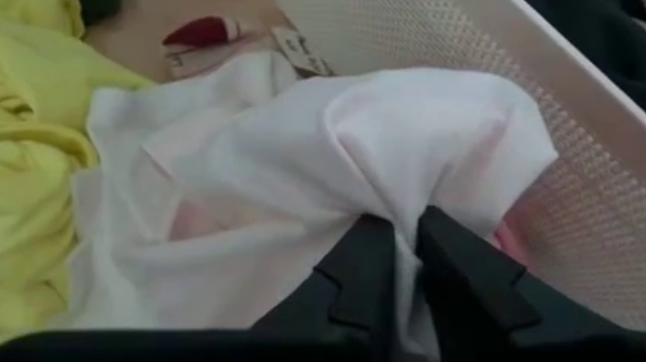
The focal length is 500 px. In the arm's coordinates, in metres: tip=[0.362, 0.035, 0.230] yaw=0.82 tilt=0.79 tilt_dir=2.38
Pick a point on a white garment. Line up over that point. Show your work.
White garment: pixel (436, 175)
Going straight down, the gripper lands at: (402, 224)
Gap right in the picture: about 0.007 m
Gap up in the picture: about 0.009 m
Picture right, in the arm's axes = (cos(yaw), sin(yaw)) = (cos(0.82), sin(0.82)) = (0.682, 0.731)
Picture up, in the arm's axes = (-sin(yaw), cos(yaw)) = (-0.731, 0.682)
Move = gap right * picture right + gap up * picture up = 0.007 * (0.682, 0.731) + 0.009 * (-0.731, 0.682) = (-0.002, 0.011) m
New position = tip + move = (0.362, 0.035) + (-0.002, 0.011) = (0.360, 0.046) m
Length of the move = sqrt((-0.002)^2 + 0.011^2) = 0.011 m
Already lined up (within 0.02 m)? 0.011 < 0.02, so yes
